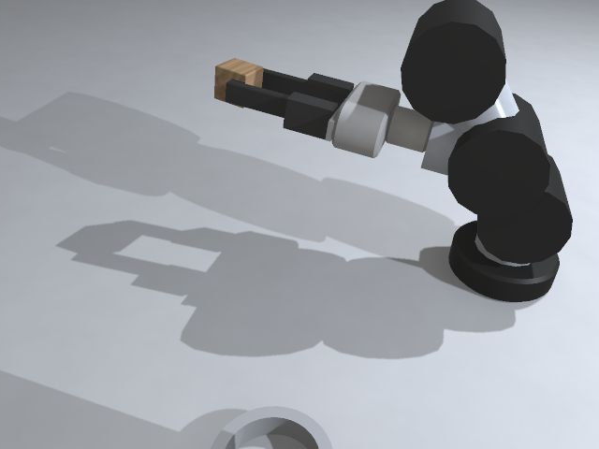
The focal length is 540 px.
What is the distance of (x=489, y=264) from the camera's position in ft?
1.983

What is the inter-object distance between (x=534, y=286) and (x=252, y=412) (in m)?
0.344

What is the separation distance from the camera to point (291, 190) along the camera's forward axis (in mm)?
787

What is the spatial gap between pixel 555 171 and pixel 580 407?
24.9cm

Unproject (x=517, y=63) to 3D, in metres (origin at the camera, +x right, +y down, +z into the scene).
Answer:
(0.549, -0.408, 1.325)

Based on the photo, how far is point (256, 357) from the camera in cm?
52.9

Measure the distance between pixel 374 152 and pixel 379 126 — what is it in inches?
1.03

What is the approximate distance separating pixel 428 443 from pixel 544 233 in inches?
9.88

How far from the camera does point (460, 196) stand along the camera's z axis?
1.750 feet

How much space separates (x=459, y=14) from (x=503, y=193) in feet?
0.571

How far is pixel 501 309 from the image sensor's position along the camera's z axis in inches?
23.41

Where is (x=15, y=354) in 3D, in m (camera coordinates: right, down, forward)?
(-0.269, 0.123, 0.527)

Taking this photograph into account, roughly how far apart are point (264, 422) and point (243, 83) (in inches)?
13.46

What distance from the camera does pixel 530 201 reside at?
1.692 feet

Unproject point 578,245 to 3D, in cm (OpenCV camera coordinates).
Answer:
(37.4, 2.8, 69.9)

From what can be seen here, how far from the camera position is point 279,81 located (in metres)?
0.615

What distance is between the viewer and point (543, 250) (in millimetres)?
563

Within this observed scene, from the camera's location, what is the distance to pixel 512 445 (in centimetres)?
45.6
